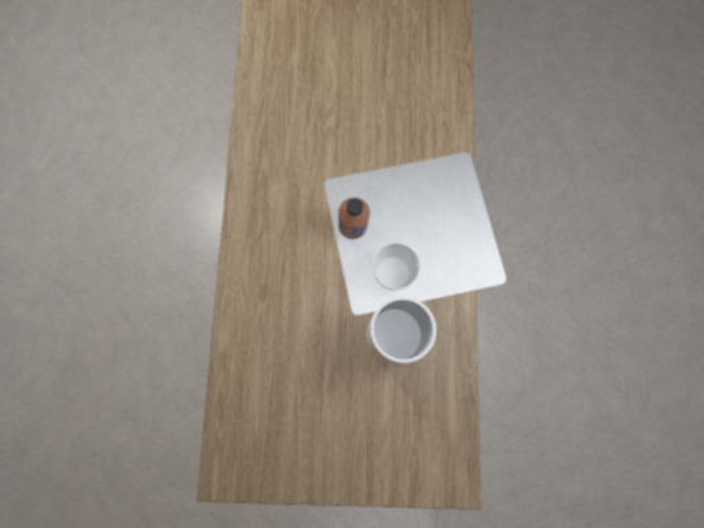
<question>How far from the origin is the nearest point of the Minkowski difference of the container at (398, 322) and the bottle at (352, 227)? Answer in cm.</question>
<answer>14.7</answer>
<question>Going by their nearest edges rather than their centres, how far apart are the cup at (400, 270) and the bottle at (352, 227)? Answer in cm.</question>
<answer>5.1</answer>
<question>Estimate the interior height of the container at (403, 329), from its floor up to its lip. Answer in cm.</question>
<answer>13.0</answer>
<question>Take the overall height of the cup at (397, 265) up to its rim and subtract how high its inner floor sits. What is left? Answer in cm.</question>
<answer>6.4</answer>
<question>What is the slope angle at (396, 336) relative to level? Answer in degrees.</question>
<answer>0</answer>
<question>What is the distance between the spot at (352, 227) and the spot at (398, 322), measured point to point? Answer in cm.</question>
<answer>20.2</answer>
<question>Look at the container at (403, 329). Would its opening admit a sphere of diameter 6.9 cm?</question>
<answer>Yes</answer>
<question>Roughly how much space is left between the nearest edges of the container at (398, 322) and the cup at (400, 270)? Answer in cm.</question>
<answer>2.3</answer>
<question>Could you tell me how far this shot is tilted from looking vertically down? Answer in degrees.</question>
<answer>12</answer>
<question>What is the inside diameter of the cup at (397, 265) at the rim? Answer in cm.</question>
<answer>8.4</answer>
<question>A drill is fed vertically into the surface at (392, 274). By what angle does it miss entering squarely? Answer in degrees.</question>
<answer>0</answer>
